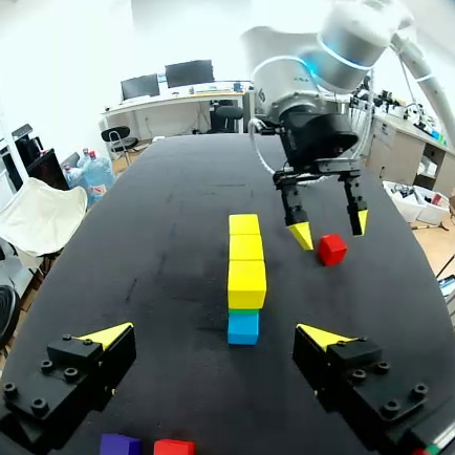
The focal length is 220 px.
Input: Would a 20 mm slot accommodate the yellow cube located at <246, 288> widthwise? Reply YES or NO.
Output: NO
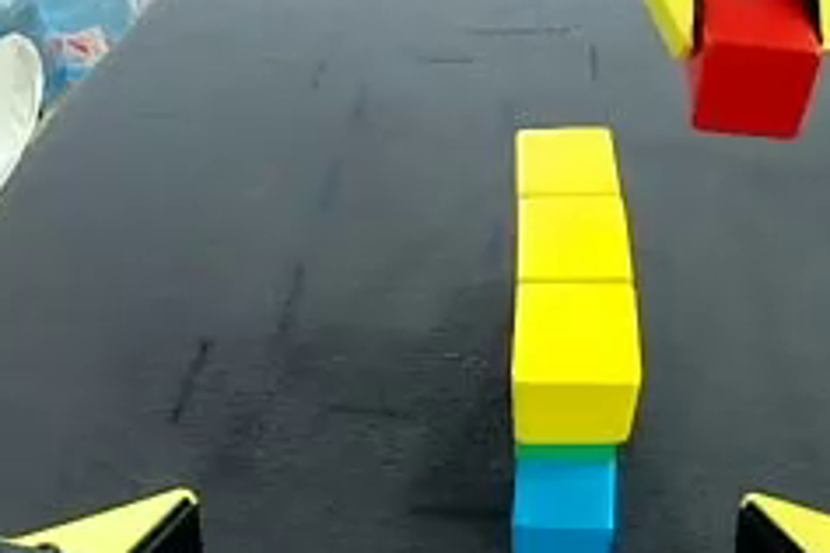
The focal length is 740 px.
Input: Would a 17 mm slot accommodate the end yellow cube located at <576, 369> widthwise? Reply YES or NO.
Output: NO
